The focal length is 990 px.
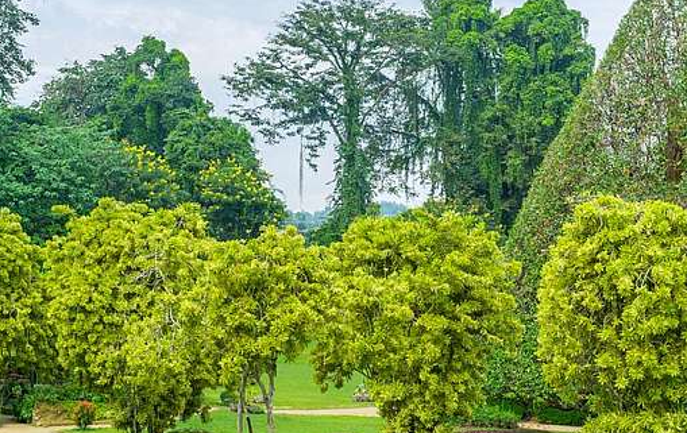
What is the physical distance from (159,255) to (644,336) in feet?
39.0

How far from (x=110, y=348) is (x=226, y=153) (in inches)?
1404

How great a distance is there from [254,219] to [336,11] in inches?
591

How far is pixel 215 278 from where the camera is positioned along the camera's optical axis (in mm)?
14927

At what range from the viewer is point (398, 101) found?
210ft

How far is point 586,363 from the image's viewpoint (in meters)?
15.3

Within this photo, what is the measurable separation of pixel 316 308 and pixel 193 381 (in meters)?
9.09

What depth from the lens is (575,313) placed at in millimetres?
15230

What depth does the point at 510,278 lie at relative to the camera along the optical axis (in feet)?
88.0

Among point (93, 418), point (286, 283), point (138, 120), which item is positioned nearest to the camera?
point (286, 283)

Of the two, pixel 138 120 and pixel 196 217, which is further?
pixel 138 120

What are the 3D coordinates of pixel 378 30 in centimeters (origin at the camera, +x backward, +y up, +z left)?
(-6223, 1152, -218)

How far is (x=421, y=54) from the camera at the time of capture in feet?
202

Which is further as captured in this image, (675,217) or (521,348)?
(521,348)

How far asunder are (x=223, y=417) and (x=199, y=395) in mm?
10760

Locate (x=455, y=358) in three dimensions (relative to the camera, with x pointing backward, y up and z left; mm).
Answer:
(-21414, -3073, -2429)

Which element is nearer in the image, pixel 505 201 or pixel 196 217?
pixel 196 217

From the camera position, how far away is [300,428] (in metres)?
31.8

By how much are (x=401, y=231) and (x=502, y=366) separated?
713cm

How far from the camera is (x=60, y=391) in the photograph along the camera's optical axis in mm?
35046

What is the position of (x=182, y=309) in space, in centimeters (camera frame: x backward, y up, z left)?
(-1497, -140, 242)

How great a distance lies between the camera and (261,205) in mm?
56223

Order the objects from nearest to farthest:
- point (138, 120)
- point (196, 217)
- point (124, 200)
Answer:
point (196, 217) → point (124, 200) → point (138, 120)
